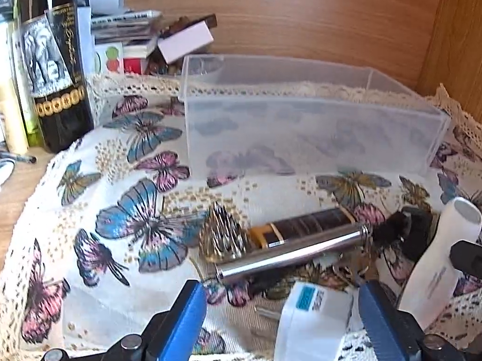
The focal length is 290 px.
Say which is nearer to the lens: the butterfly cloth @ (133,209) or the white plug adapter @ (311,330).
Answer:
Closer: the white plug adapter
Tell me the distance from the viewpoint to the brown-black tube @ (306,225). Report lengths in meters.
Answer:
I'd say 0.195 meters.
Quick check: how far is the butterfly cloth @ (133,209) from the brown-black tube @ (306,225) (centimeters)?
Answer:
Straight line: 12.7 centimeters.
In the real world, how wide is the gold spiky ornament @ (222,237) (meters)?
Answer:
Looks like 0.026 meters.
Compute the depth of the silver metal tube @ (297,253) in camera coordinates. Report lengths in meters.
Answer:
Looks like 0.169 meters.
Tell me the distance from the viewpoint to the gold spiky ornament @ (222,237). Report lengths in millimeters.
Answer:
Somewhere near 161 millimeters.
